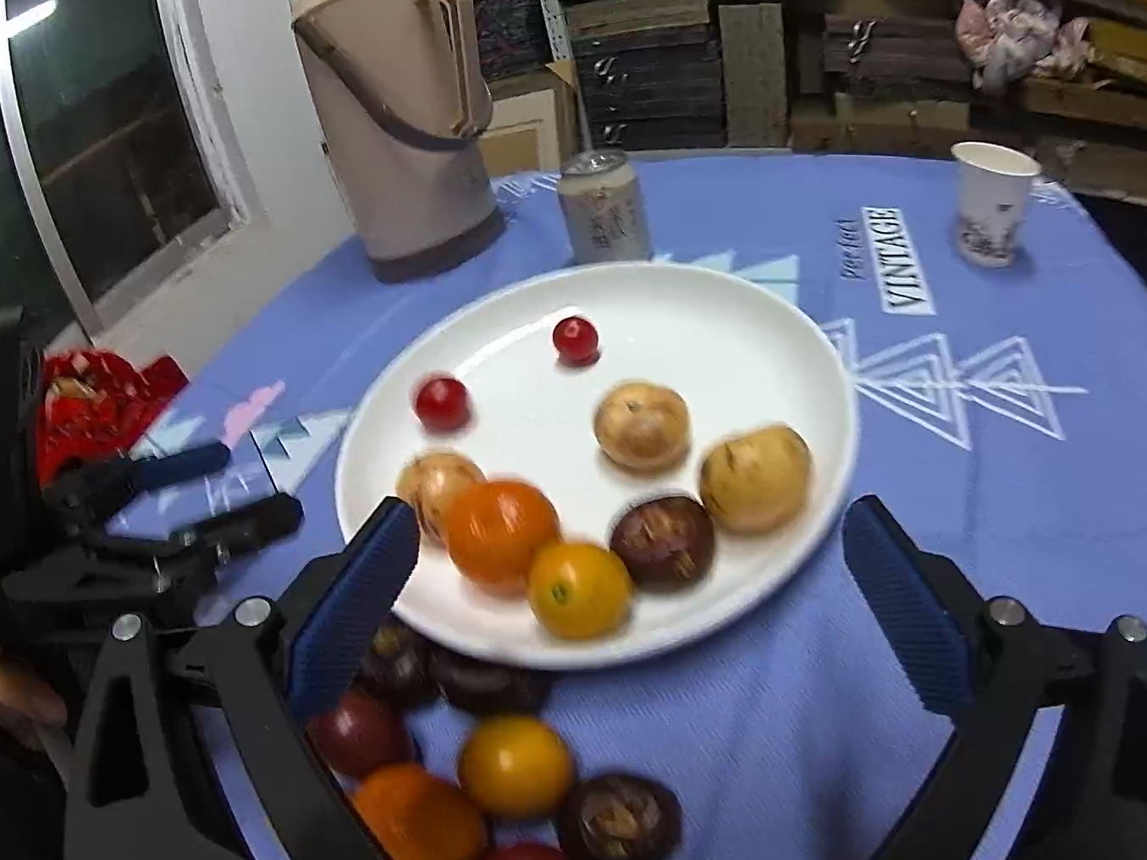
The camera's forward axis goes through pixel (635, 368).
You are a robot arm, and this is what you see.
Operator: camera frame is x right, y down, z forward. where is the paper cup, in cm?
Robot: (26.0, -12.8, 28.3)
